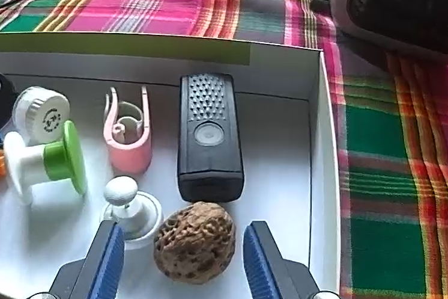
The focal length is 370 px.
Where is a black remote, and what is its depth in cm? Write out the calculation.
Location: (211, 154)
Edges: (179, 138), (239, 138)
Size in the image = 239 - 179 = 60 px
Real size ≈ 2.6 cm
Depth = focal length × real size / size in the image = 370 × 2.6 / 60 = 16.0 cm
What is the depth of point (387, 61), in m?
0.226
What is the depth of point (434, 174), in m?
0.161
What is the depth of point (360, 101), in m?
0.202
